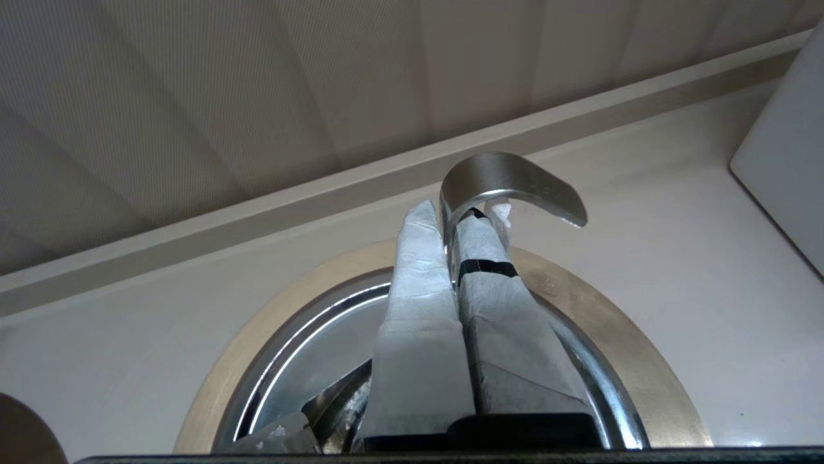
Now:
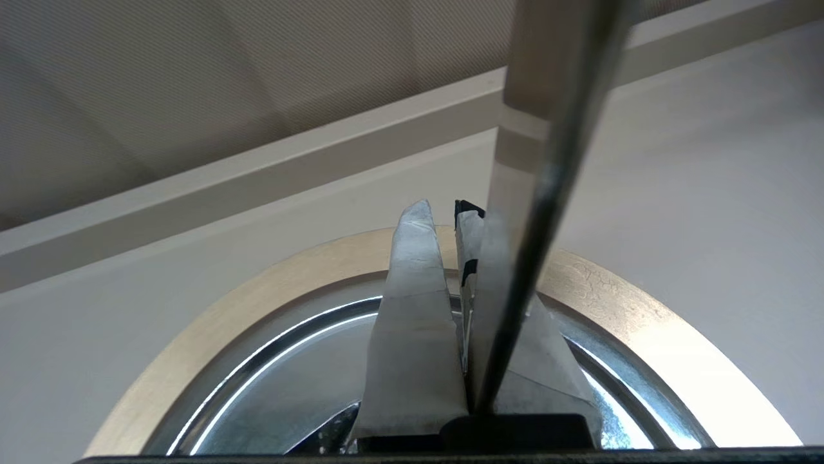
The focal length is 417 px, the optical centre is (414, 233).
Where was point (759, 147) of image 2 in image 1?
[682, 186]
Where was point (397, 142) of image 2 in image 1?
[418, 176]
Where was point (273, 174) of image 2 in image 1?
[331, 196]
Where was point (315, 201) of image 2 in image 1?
[359, 217]
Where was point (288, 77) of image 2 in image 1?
[345, 131]
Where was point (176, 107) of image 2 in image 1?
[269, 149]
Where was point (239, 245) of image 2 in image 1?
[304, 246]
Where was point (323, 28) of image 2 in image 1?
[371, 100]
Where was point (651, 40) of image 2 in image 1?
[603, 108]
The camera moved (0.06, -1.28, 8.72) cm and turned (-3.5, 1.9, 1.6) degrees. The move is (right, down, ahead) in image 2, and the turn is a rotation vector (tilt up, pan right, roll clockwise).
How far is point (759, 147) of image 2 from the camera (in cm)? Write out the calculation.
In image 1: (682, 186)
Lens distortion: small
With the camera's turn undone = (682, 186) rotated by (3.5, -1.9, -1.6) degrees = (663, 154)
Parallax in x = 663 − 759 = -96 px
Pixels from centre = 663 − 414 = 249 px
Depth = (focal length × move right − pixels from centre × move ahead) ÷ parallax = (417 × 0.06 − 249 × 8.72) ÷ (-96) = (25.02 − 2171.28) ÷ (-96) = -2146.26 ÷ (-96) = 22.4 cm
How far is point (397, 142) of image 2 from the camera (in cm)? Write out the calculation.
In image 1: (418, 176)
Lens distortion: small
With the camera's turn undone = (418, 176) rotated by (3.5, -1.9, -1.6) degrees = (402, 150)
Parallax in y = 150 − 142 = 8 px, too small to triangulate
Depth ≈ 22.3 cm
